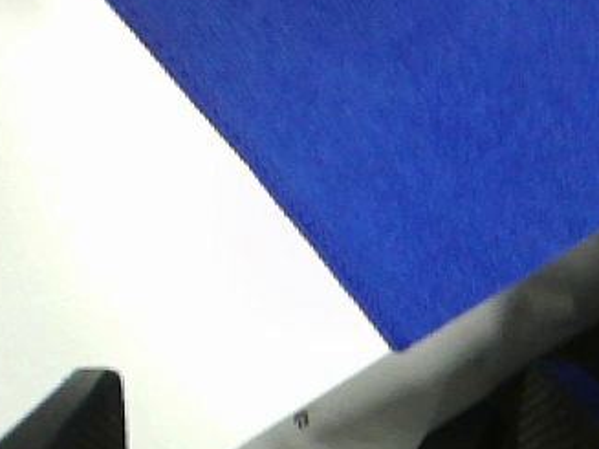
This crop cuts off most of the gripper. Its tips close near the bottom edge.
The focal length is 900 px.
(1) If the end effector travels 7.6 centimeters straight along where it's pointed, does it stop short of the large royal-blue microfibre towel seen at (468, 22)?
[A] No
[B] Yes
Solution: B
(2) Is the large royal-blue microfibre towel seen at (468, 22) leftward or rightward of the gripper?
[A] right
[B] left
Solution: A
